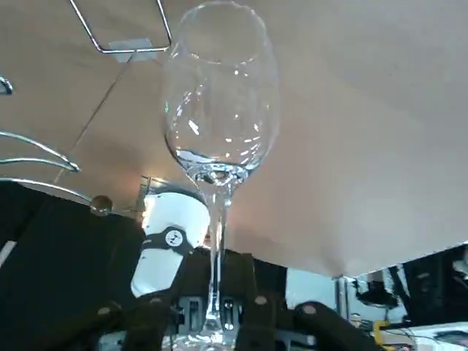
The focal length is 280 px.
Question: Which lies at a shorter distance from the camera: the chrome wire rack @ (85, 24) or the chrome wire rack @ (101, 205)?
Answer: chrome wire rack @ (101, 205)

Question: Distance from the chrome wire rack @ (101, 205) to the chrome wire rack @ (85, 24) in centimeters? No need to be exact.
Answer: 28

